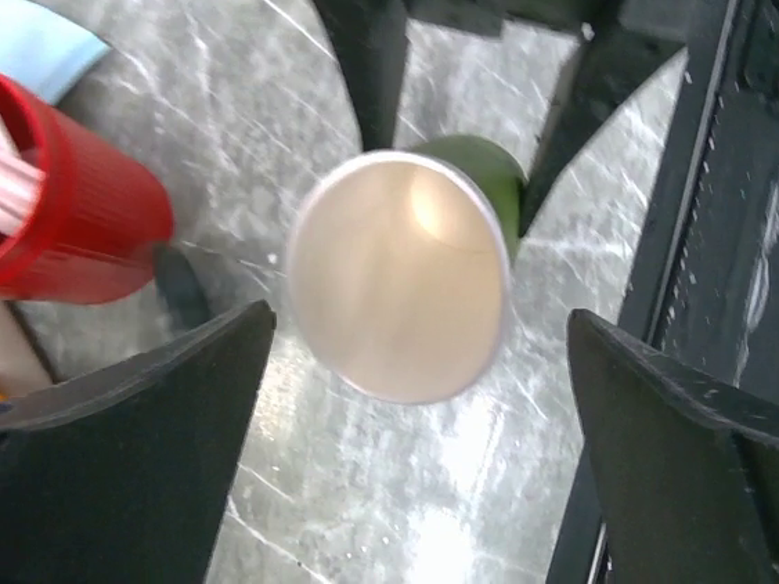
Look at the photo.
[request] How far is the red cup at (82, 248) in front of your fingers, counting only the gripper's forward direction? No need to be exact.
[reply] The along-axis distance from the fingertips to the red cup at (82, 248) works out to 9 centimetres.
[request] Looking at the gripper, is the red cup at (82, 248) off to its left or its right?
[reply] To line up with the red cup at (82, 248), the gripper must shift left.
